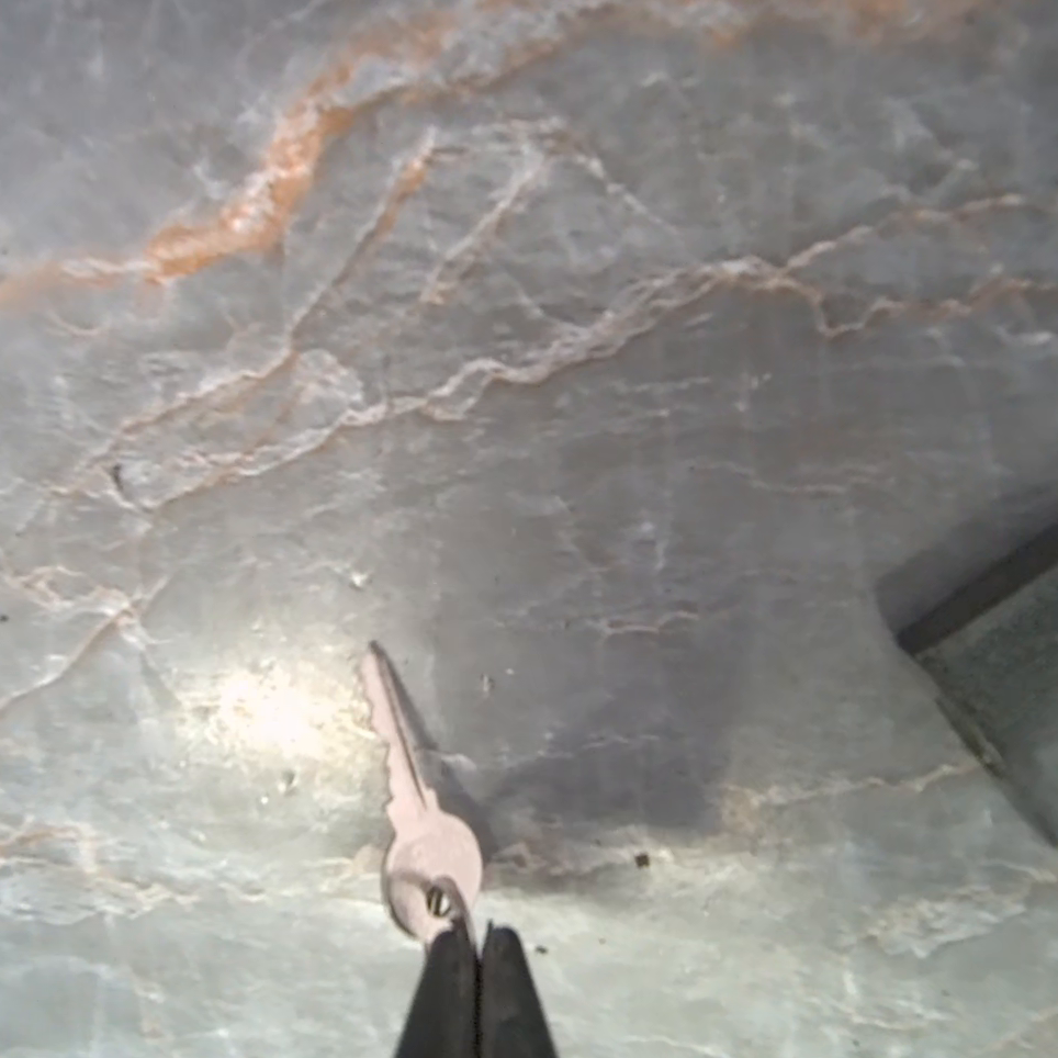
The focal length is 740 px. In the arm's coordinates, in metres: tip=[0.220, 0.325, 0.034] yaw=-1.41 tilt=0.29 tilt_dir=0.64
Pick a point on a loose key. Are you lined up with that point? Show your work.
Loose key: at (421, 796)
Where the gripper would land: (479, 869)
Error right in the picture ≈ -0.009 m
Error up in the picture ≈ 0.011 m
Picture right, in the arm's axes = (cos(yaw), sin(yaw)) = (cos(-1.41), sin(-1.41)) = (0.160, -0.987)
Picture up, in the arm's axes = (-sin(yaw), cos(yaw)) = (0.987, 0.160)
Move = error right × picture right + error up × picture up = -0.009 × (0.160, -0.987) + 0.011 × (0.987, 0.160) = (0.009, 0.011) m
New position = tip + move = (0.220, 0.325) + (0.009, 0.011) = (0.229, 0.336) m
Length of the move = √(0.009² + 0.011²) = 0.014 m
Lined up (within 0.02 m)? 0.014 < 0.02, so yes
